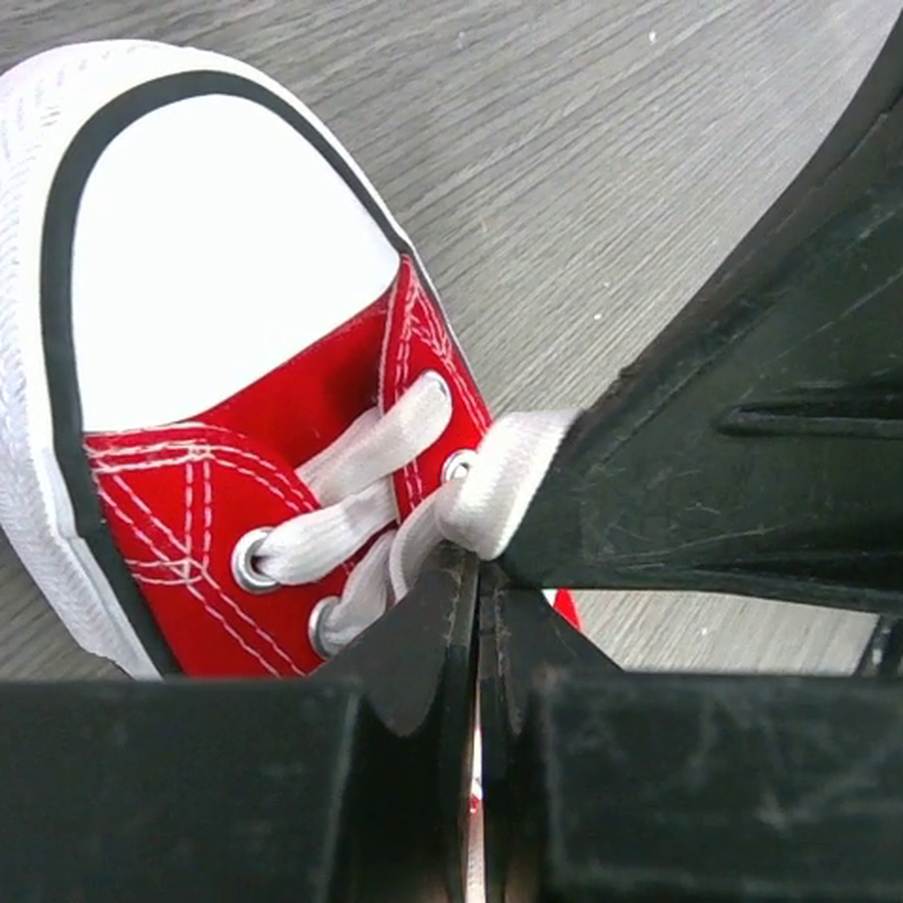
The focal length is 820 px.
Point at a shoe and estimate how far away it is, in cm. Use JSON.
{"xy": [237, 443], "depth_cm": 11.8}
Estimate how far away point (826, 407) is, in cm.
9.4
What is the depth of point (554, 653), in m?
0.091
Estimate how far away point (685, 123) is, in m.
0.289
